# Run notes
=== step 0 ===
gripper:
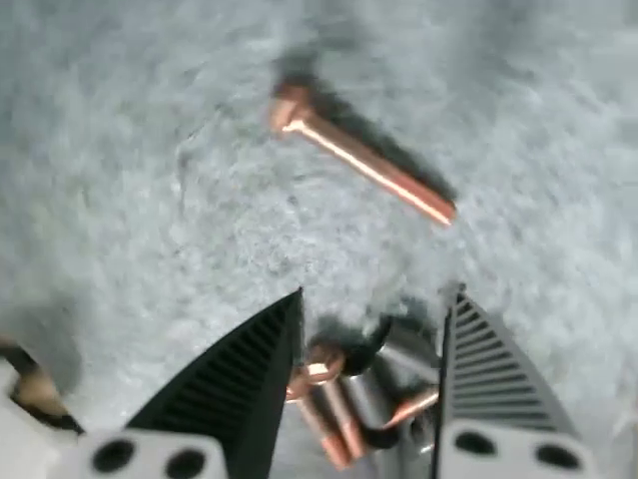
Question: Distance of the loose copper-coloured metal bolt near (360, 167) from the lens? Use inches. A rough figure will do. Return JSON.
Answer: {"value_in": 6}

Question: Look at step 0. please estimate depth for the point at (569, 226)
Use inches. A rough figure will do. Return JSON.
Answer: {"value_in": 7}

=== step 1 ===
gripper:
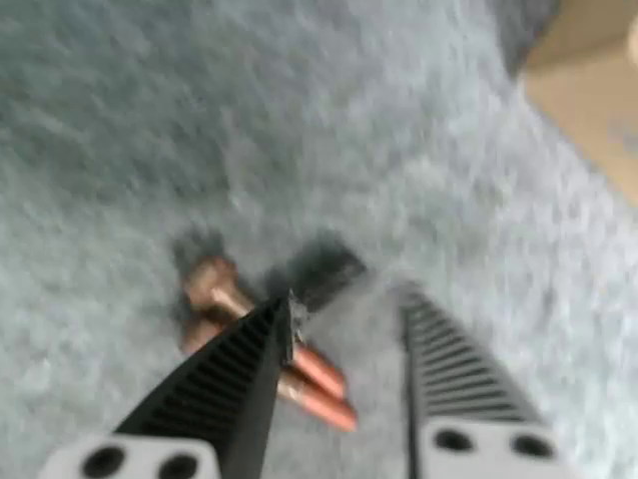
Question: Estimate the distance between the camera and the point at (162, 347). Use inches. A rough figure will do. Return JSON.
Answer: {"value_in": 6}

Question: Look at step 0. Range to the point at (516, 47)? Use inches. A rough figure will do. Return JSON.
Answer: {"value_in": 6}

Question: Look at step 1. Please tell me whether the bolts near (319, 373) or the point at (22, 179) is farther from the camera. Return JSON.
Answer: {"value": "bolts near (319, 373)"}

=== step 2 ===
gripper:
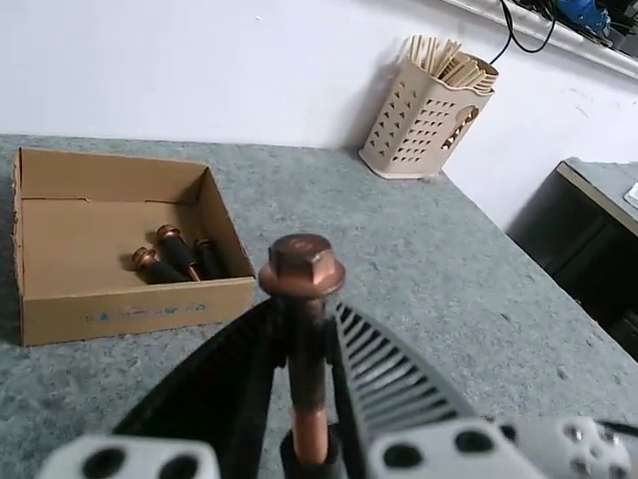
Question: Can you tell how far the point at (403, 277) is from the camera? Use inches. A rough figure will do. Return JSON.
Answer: {"value_in": 20}

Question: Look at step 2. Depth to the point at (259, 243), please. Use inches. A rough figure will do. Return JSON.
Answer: {"value_in": 18}

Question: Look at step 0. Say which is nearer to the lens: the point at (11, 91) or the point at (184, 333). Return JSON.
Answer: {"value": "point at (11, 91)"}

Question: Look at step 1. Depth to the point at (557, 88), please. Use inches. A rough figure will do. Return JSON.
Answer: {"value_in": 7}

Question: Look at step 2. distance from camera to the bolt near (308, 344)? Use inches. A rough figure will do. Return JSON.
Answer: {"value_in": 5}

